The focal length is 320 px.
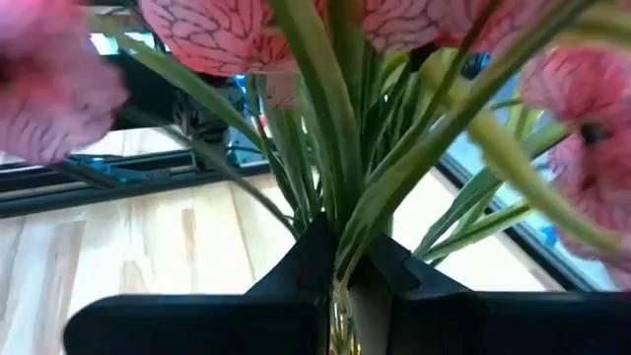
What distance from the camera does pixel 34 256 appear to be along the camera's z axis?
36.5 cm

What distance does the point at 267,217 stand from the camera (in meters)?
0.444

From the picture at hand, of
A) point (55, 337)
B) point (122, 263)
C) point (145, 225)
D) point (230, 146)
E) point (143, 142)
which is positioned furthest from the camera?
point (143, 142)

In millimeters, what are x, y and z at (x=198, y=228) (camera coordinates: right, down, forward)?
(-150, 69, 418)

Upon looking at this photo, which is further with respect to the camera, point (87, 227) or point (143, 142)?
point (143, 142)

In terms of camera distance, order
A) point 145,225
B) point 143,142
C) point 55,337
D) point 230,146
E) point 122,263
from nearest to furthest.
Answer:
point 55,337
point 122,263
point 145,225
point 230,146
point 143,142

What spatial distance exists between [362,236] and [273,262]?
32.1 cm

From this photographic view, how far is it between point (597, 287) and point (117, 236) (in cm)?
58.2

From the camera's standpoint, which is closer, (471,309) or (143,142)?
(471,309)

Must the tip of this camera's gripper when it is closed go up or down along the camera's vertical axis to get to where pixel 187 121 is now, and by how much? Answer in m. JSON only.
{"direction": "up", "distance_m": 0.088}

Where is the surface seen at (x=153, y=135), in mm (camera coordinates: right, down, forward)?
(-288, -71, 573)

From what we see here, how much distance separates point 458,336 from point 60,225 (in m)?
0.499

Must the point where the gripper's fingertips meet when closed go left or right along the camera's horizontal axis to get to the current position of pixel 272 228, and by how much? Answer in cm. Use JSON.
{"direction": "left", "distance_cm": 6.5}

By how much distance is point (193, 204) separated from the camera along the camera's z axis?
45.2cm

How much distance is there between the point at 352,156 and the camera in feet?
0.284

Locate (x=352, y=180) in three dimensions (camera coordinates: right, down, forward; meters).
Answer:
(0.011, 0.002, 0.090)

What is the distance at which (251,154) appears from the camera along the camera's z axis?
501mm

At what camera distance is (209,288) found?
35.3cm

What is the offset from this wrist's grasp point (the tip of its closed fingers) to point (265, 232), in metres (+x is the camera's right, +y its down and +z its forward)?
(-0.074, 0.057, 0.314)

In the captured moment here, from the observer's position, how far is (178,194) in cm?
46.3

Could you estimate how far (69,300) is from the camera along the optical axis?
0.329m

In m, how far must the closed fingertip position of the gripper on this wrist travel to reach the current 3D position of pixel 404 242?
0.345

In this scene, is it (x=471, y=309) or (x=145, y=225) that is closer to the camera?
(x=471, y=309)

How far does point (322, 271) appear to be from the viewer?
0.067 m

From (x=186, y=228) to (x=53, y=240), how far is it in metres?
0.154

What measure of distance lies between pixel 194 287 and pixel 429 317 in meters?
0.356

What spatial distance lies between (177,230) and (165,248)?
31 millimetres
